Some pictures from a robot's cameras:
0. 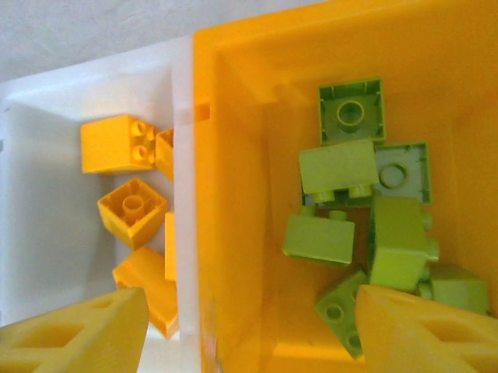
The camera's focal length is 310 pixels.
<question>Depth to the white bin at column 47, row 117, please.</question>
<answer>0.179 metres.</answer>
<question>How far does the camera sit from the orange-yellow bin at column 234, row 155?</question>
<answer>0.131 metres.</answer>
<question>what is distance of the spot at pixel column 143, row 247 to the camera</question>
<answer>0.195 metres.</answer>
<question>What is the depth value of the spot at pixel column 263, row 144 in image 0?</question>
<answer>0.173 metres.</answer>
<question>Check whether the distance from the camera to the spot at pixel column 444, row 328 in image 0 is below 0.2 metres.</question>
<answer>Yes.</answer>
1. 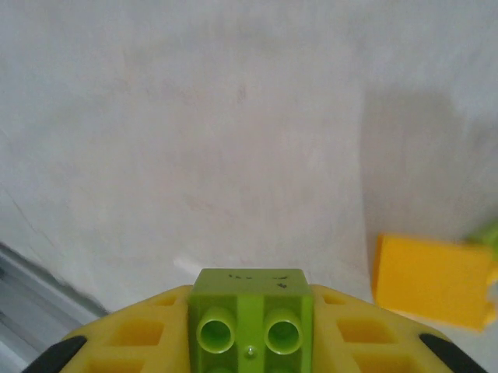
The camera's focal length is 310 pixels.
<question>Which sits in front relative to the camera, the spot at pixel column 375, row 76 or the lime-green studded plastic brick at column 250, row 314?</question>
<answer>The lime-green studded plastic brick at column 250, row 314.</answer>
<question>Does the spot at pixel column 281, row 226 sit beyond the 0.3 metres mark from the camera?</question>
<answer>No.</answer>
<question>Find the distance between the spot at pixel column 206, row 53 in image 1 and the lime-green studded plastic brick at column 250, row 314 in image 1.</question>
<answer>0.176 metres.</answer>
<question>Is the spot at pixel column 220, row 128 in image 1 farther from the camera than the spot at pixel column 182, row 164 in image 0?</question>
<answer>Yes.</answer>
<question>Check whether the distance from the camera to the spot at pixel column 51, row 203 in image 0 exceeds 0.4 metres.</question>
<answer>No.</answer>
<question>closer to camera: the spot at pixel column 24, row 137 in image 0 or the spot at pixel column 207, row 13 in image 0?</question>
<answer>The spot at pixel column 24, row 137 in image 0.</answer>
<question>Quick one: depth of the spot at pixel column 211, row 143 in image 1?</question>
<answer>0.193 metres.</answer>
